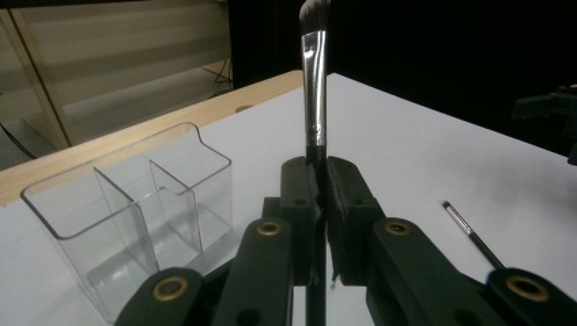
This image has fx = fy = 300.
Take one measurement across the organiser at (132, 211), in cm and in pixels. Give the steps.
Actual size ~ 12.8 cm
Edge pixels: (67, 256), (222, 155)
Size in the image = sqrt((222 - 67)**2 + (256 - 155)**2) = 185 px
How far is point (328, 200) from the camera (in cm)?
8.8
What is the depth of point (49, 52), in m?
1.130
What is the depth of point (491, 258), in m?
0.296
